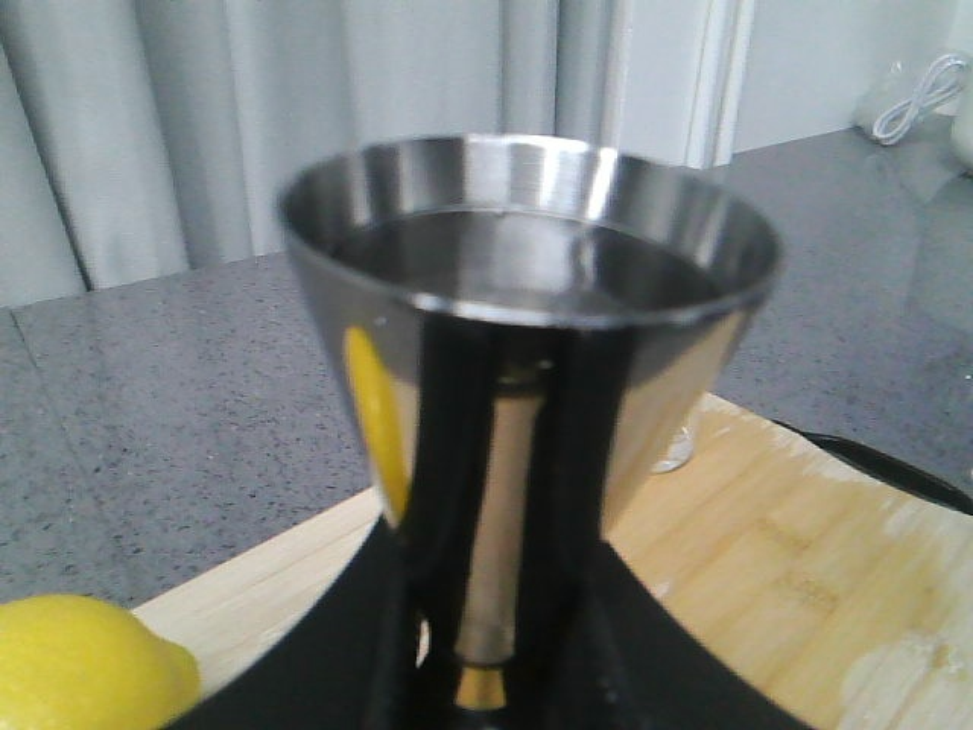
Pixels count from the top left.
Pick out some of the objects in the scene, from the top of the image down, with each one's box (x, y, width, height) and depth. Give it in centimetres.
- wooden cutting board: [135, 395, 838, 335]; 27.0 cm
- yellow lemon: [0, 595, 199, 135]; 16.4 cm

